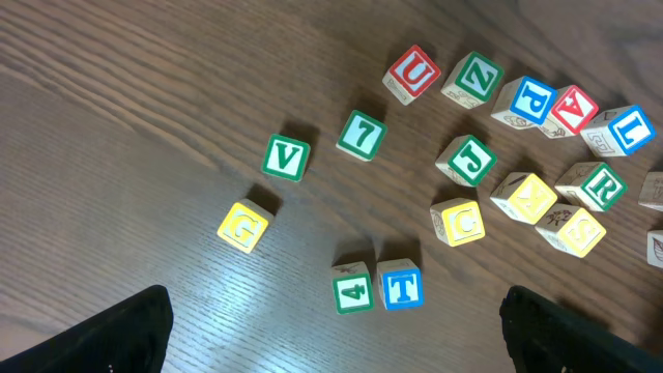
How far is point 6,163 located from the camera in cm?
27.8

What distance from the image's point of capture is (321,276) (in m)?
0.29

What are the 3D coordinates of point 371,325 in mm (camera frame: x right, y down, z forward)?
(33, 122, 296)

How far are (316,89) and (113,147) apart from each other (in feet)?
0.58

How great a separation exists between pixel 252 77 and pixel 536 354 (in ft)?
0.88

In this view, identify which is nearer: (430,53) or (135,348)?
(135,348)

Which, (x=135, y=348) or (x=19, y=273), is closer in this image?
(x=135, y=348)

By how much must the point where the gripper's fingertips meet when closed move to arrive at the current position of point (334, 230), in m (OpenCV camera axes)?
(0.001, 0.004, 0.194)

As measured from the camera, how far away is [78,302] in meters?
0.29

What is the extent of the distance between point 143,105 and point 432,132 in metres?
0.24

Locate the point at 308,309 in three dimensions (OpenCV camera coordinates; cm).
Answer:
(-2.2, 10.7, 29.3)

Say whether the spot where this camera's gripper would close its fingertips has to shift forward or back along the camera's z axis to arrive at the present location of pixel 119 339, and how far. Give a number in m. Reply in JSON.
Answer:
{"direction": "back", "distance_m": 0.020}

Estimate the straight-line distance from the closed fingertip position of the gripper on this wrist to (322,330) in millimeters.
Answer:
220

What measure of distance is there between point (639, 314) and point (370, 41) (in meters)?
0.34

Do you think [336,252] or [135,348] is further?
[336,252]

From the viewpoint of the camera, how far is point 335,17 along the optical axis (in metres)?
0.28

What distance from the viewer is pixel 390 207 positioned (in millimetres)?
290

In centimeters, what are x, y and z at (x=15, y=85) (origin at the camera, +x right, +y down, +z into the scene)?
(-26.3, -8.4, 27.5)

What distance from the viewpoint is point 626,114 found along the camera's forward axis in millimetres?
261

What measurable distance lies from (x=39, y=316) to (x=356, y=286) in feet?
0.90

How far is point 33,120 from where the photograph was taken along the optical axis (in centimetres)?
27.7

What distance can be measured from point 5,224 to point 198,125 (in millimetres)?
183

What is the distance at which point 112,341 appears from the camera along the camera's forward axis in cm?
7.3

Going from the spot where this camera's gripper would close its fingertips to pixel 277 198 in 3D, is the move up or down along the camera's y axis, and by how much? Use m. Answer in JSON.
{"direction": "up", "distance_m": 0.024}

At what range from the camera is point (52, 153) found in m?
0.28
